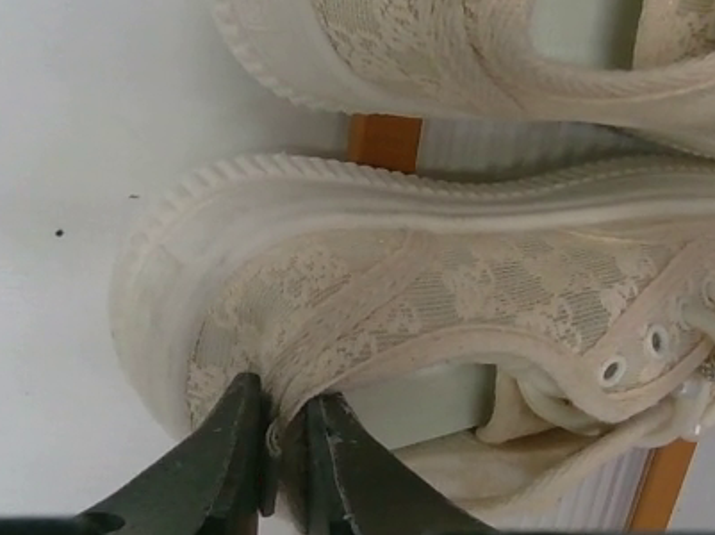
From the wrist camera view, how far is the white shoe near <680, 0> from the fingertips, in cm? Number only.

12.1

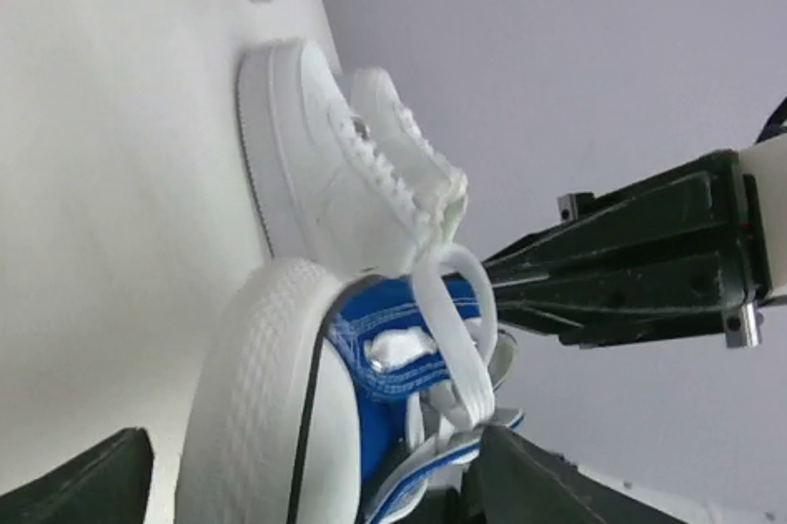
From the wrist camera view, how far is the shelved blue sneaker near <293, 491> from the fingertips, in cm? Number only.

1.2

